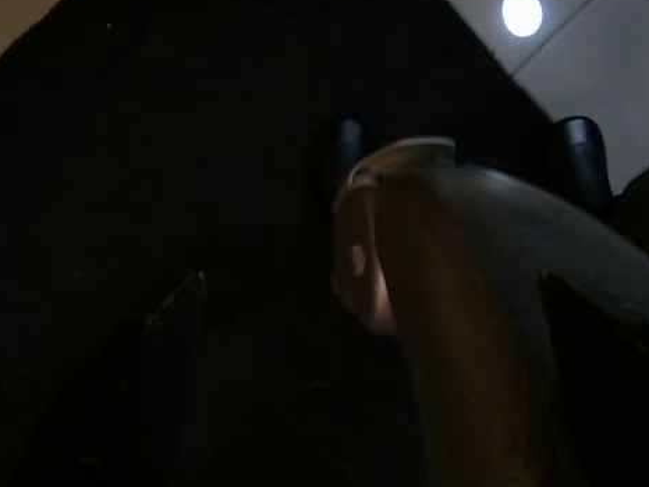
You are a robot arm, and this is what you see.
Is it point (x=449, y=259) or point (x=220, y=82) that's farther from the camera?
Point (x=220, y=82).
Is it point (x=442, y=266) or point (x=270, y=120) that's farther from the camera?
Point (x=270, y=120).
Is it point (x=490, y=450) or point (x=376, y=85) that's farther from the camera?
Point (x=376, y=85).
